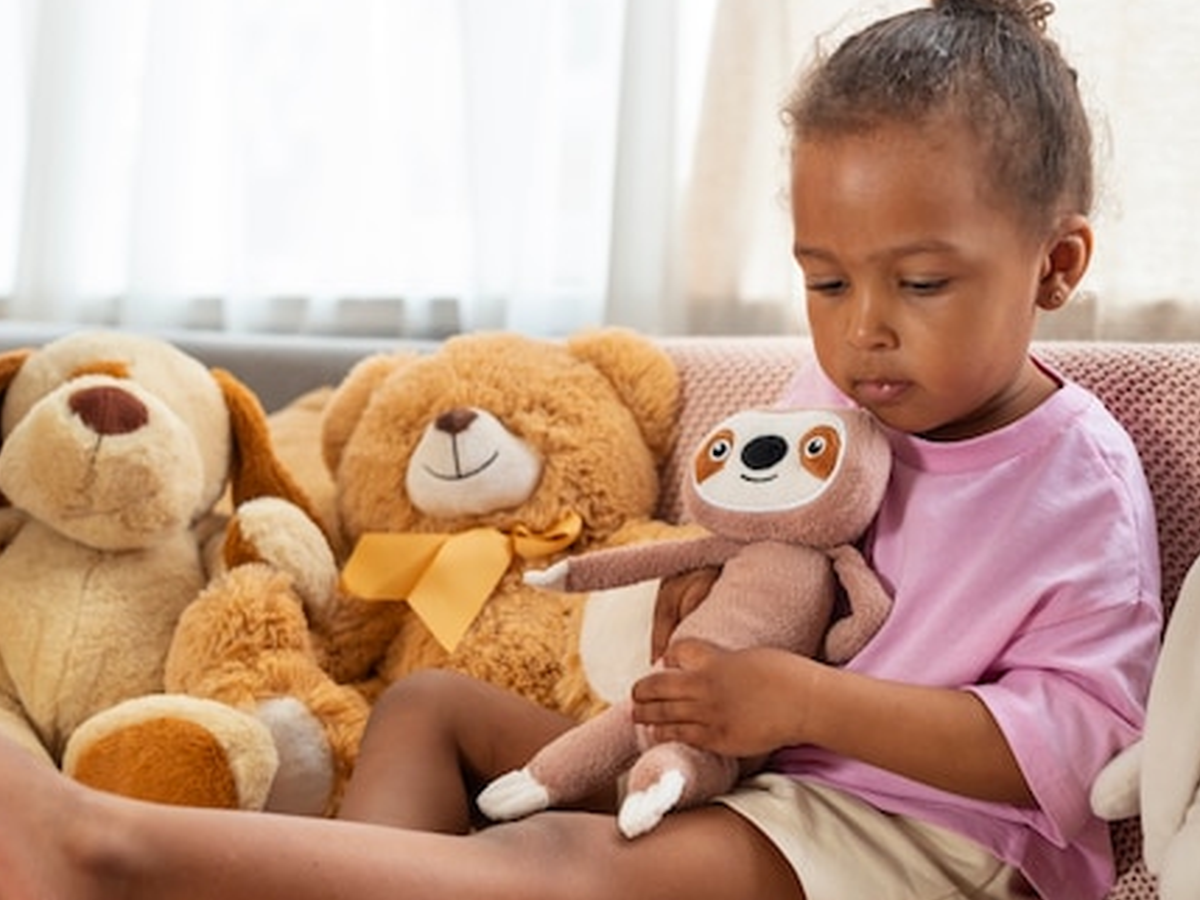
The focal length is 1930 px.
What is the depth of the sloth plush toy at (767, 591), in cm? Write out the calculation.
Edges: (478, 799), (889, 477)
True size ≈ 32.3 cm
Apparent size = √((889 − 478)² + (799 − 477)²) = 522 px
Depth = focal length × true size ÷ apparent size = 1930 × 32.3 ÷ 522 = 119.4 cm
